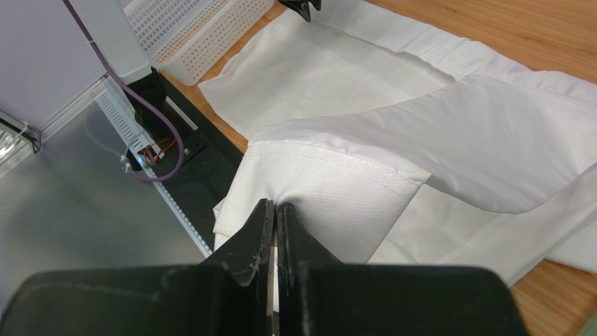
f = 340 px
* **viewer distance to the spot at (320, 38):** 26 inches
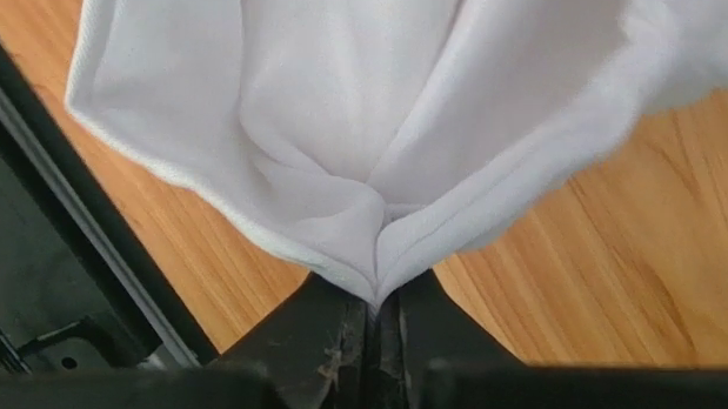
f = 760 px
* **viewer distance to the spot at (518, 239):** 11 inches
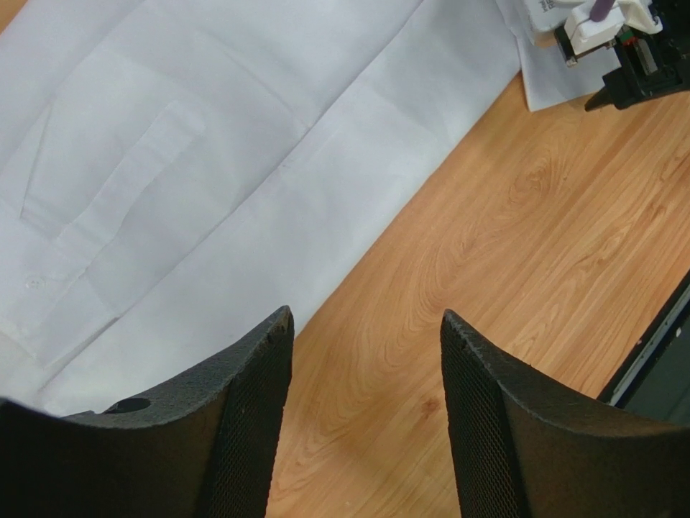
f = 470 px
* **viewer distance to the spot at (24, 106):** 12 inches
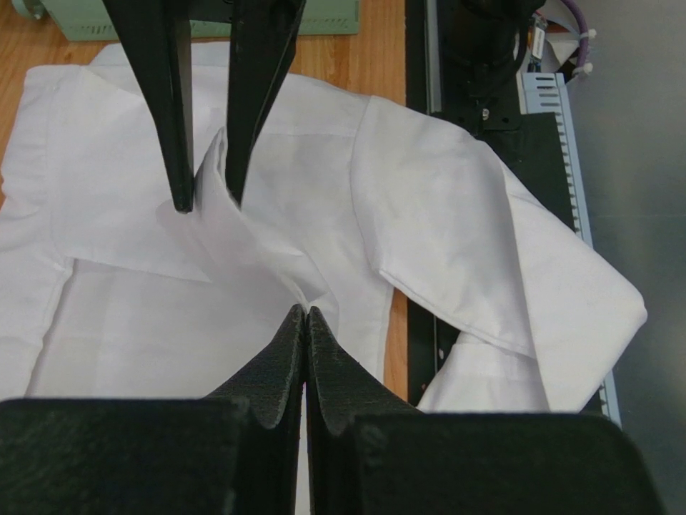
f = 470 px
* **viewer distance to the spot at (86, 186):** 17 inches
